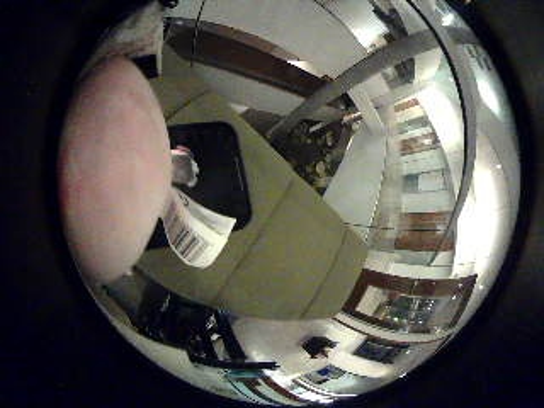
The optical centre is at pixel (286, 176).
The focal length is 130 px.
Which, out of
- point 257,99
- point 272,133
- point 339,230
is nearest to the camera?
point 339,230

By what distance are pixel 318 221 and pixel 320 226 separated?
0.034 m

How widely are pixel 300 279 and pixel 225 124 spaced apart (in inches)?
29.82

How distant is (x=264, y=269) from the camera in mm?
454

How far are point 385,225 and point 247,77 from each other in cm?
521.9

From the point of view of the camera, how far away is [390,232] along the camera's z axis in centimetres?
171.5

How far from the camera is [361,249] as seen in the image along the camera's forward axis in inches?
35.44

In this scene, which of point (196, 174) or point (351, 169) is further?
point (351, 169)

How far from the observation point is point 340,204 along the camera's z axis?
2.962 m

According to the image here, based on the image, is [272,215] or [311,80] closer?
[272,215]

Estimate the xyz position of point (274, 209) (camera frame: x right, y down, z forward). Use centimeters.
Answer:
(-5.8, 14.9, 52.1)

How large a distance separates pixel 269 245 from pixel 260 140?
1.464 feet

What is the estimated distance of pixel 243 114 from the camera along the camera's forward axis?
4509 mm

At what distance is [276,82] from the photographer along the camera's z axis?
12.931ft

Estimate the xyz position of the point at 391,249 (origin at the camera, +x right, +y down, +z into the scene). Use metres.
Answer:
(1.692, 1.222, 1.503)

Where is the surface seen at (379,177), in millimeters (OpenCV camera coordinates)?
(2205, 79, 2659)

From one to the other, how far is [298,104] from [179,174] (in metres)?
5.575

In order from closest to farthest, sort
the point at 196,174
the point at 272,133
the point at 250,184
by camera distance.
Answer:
the point at 196,174 → the point at 250,184 → the point at 272,133

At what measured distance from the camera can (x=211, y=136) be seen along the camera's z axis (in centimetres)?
36.3

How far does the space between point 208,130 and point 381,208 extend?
2.899 m

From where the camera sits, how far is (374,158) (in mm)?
3255

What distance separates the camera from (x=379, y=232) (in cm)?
183.2

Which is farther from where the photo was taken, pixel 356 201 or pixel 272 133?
pixel 272 133
